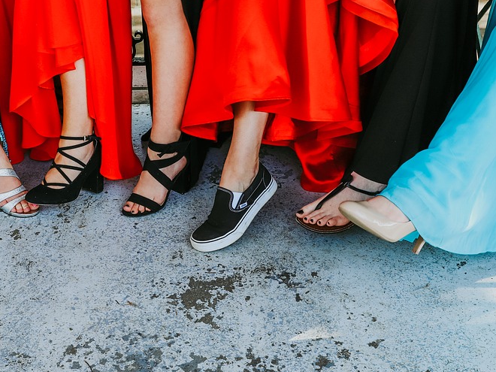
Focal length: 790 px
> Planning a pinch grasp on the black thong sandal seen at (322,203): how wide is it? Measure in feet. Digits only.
0.3
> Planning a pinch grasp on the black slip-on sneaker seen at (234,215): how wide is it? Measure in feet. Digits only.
0.3
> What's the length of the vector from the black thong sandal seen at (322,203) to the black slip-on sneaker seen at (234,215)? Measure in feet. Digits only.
0.6
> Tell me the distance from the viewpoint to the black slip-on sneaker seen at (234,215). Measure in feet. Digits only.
5.5
